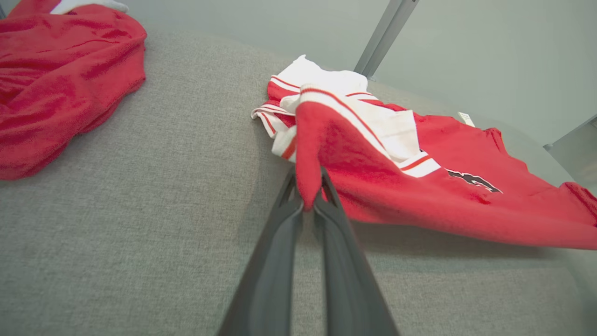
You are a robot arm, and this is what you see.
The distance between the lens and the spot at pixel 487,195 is 23.7 centimetres.
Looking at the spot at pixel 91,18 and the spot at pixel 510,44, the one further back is the spot at pixel 510,44.
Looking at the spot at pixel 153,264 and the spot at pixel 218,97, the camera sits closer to the spot at pixel 153,264.
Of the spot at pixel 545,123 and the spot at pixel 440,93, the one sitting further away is the spot at pixel 545,123.
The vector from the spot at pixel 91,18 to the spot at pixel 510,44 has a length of 97.8 centimetres.
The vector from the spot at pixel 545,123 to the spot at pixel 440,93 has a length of 56.4 centimetres.
